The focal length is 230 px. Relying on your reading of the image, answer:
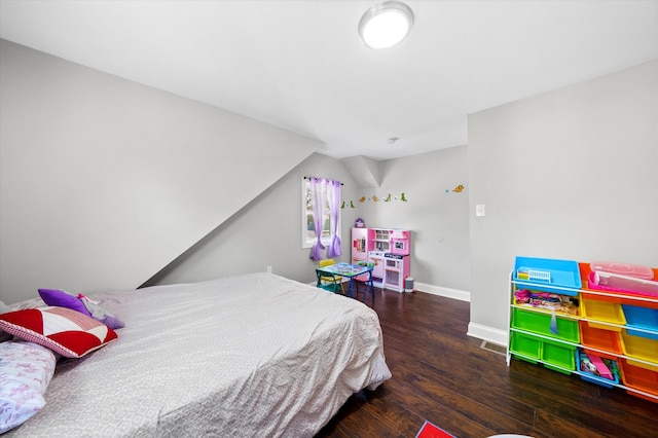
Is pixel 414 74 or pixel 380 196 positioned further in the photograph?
pixel 380 196

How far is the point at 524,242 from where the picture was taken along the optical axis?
89.0 inches

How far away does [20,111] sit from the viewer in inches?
61.2

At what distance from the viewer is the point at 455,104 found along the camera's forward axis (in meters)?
2.38

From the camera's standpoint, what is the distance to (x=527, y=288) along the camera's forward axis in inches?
81.9

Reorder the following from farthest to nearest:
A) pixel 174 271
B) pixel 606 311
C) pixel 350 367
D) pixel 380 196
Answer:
pixel 380 196 → pixel 174 271 → pixel 606 311 → pixel 350 367

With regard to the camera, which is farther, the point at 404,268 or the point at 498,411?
the point at 404,268

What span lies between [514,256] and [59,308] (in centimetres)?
342

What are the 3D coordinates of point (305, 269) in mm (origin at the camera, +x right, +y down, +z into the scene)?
(-392, 862, 3916)

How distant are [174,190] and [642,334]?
383cm

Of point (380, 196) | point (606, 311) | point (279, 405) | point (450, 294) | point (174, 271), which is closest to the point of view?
point (279, 405)

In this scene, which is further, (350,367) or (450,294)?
(450,294)

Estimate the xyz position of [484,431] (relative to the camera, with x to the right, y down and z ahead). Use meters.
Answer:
(0.93, 1.27, 1.38)

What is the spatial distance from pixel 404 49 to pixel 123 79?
224cm

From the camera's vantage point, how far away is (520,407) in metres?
1.56

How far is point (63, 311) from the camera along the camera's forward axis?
117 cm

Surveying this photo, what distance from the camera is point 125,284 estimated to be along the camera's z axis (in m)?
2.03

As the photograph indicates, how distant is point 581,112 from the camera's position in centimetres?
200

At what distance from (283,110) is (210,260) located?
75.9 inches

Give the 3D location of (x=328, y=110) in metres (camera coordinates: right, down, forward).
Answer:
(-0.01, -1.17, 2.49)

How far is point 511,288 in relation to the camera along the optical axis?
6.95ft

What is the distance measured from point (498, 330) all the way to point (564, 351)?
53 cm

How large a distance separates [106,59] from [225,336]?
214 centimetres
